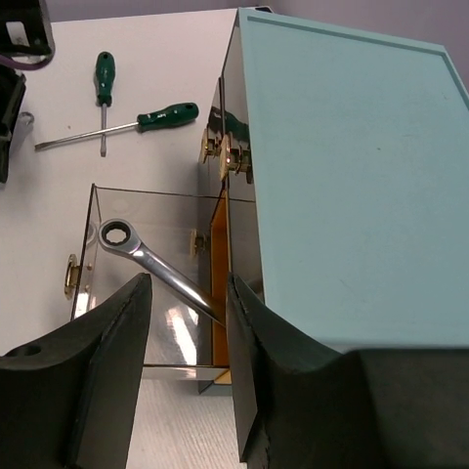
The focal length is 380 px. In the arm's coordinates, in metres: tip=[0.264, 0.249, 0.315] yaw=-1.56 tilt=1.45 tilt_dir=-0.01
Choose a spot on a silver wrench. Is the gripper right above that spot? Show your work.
Silver wrench: at (131, 248)
Where the gripper would land: (166, 338)
Error right in the image ~ -0.028 m
Error up in the image ~ 0.127 m
Image right, in the arm's axes = (cos(yaw), sin(yaw)) = (cos(-1.56), sin(-1.56)) = (0.011, -1.000)
Image up, in the arm's axes = (-sin(yaw), cos(yaw)) = (1.000, 0.011)
Move = error right * image right + error up * image up = -0.028 * (0.011, -1.000) + 0.127 * (1.000, 0.011) = (0.127, 0.029) m
Target = tip + move = (0.264, 0.249) + (0.127, 0.029) = (0.391, 0.278) m
Length of the move = sqrt(0.127**2 + 0.029**2) = 0.130 m
Lined up (within 0.02 m)? 0.130 >= 0.02, so no
